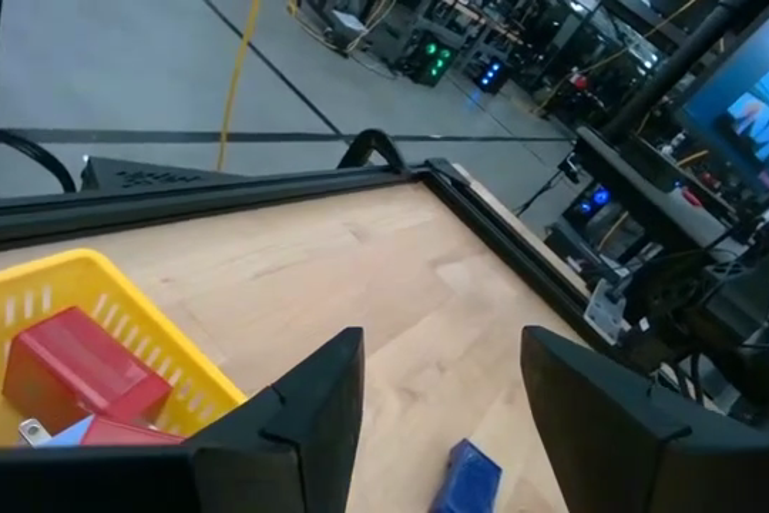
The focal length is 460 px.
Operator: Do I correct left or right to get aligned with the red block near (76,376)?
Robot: left
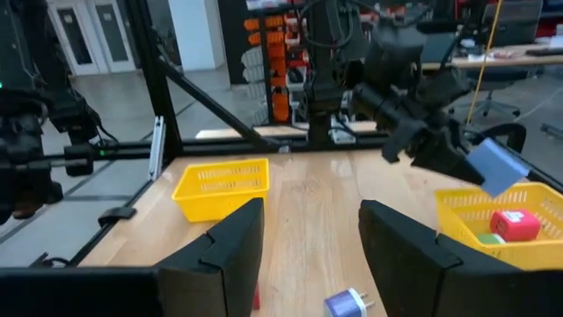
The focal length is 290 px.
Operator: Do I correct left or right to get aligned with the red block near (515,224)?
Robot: right
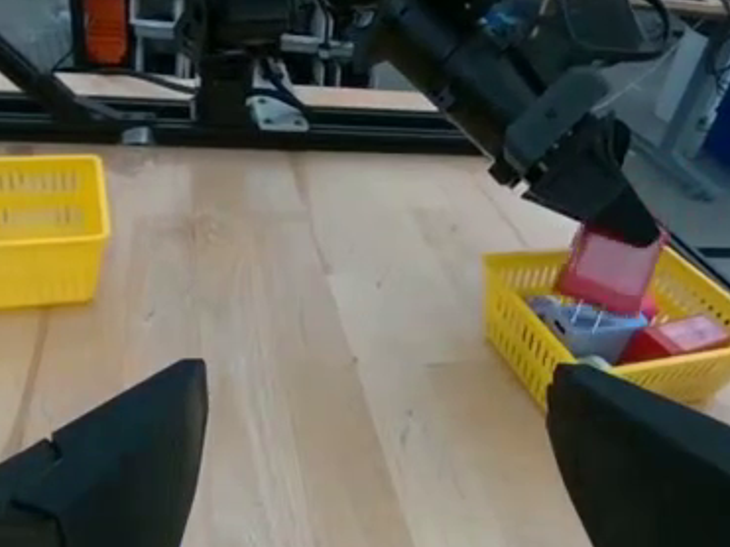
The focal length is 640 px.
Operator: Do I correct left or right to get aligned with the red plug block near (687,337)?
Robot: right
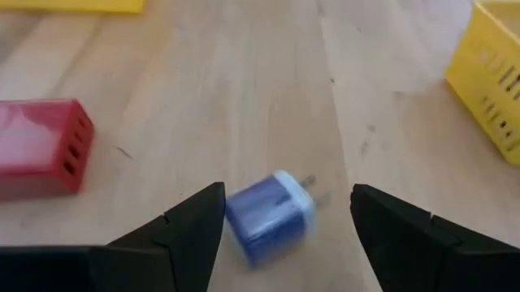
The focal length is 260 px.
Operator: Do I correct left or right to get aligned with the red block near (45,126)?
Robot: left
